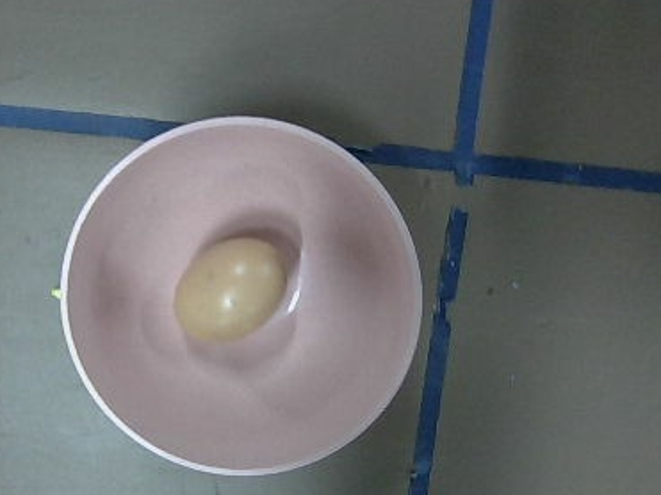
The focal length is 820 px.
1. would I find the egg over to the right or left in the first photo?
left
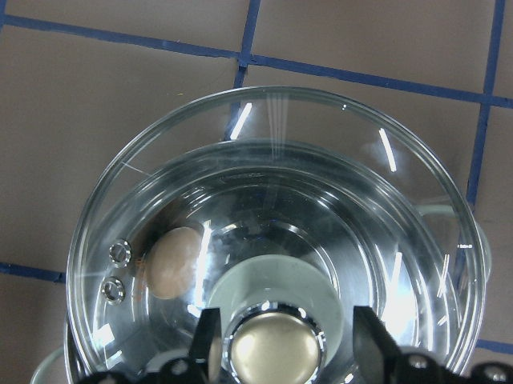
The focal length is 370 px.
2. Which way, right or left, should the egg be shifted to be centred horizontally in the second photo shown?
right
